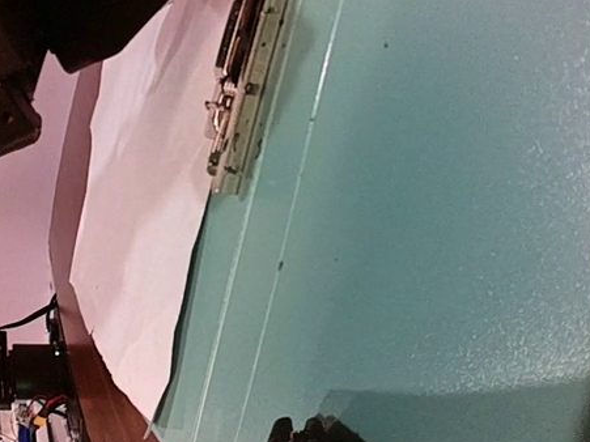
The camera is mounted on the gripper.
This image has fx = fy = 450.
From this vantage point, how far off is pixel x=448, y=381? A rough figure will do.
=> 7 cm
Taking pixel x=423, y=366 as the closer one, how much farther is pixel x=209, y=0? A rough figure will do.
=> 8 cm
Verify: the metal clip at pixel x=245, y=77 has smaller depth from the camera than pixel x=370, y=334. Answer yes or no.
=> No
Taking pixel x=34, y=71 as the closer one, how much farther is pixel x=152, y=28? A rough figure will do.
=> 12 cm
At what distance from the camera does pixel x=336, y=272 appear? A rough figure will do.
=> 10 cm
